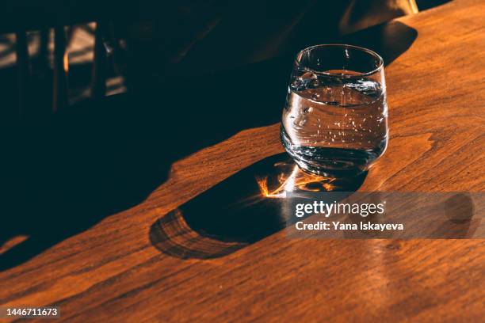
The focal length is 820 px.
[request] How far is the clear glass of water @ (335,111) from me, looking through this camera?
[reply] 64.9 centimetres
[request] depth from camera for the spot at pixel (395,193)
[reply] 67.7 centimetres
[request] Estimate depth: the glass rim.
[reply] 71.4 centimetres
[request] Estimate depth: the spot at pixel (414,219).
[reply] 65.1 centimetres
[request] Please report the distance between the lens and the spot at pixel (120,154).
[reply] 72.4 centimetres
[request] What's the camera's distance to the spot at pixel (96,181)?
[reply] 68.8 centimetres
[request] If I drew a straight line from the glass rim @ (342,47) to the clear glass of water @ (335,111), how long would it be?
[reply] 9.0 centimetres
